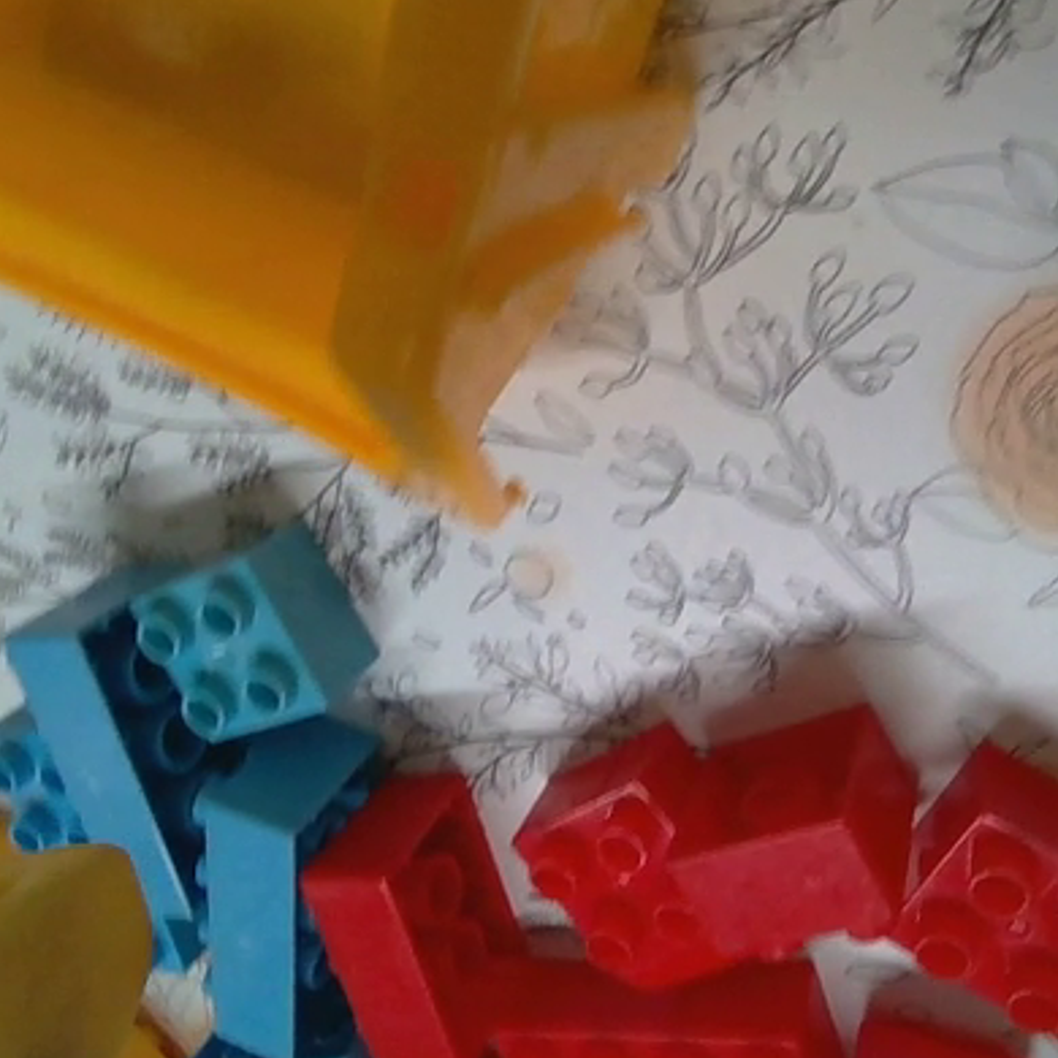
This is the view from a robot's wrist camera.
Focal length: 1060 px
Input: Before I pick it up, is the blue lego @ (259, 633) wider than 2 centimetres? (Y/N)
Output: Y
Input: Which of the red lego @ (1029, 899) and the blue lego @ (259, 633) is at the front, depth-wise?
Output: red lego
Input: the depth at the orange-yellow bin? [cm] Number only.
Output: 16.7
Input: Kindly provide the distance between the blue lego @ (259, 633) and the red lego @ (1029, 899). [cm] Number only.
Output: 13.5
